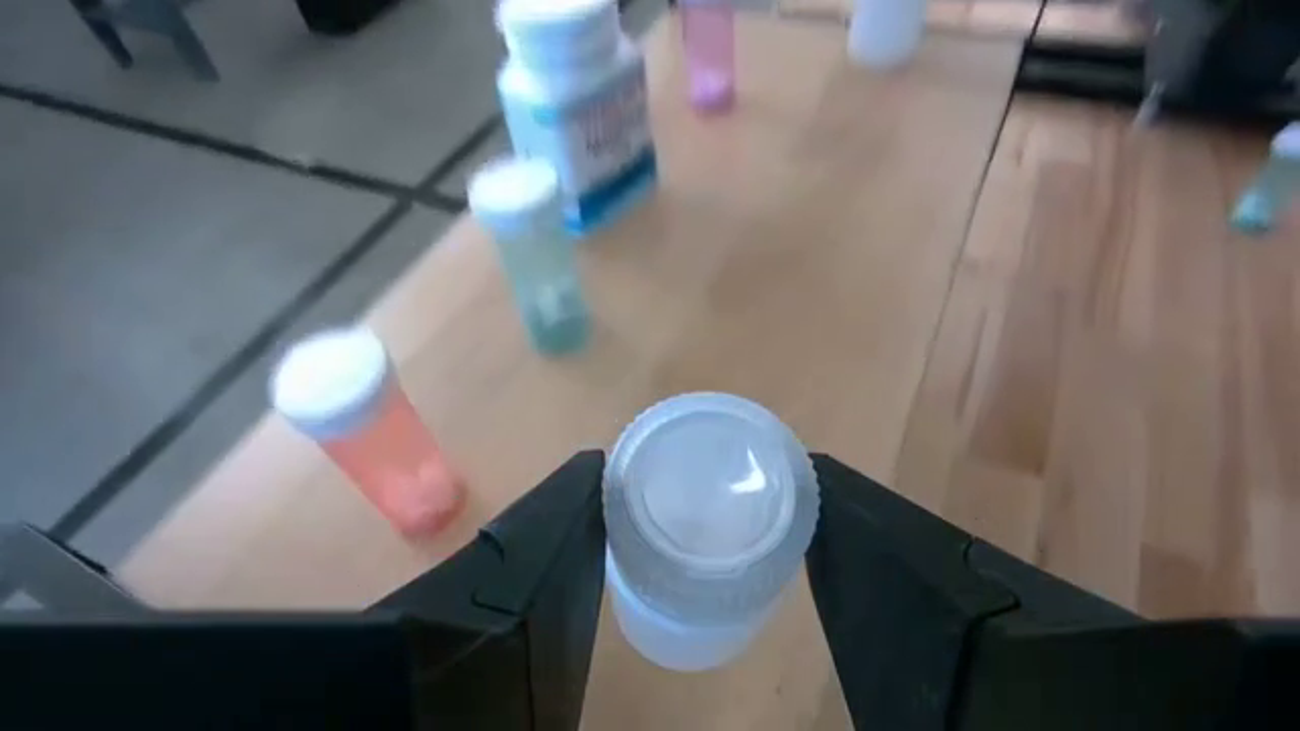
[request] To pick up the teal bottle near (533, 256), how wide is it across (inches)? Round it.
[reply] 1 inch
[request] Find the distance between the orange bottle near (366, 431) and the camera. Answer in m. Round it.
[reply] 0.15 metres
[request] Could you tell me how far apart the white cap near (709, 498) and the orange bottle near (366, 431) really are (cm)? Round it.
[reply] 9 centimetres
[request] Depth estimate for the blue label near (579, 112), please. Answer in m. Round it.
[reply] 0.23 metres
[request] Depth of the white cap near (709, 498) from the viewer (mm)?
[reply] 95 millimetres
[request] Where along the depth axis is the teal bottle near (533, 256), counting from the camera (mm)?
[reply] 193 millimetres
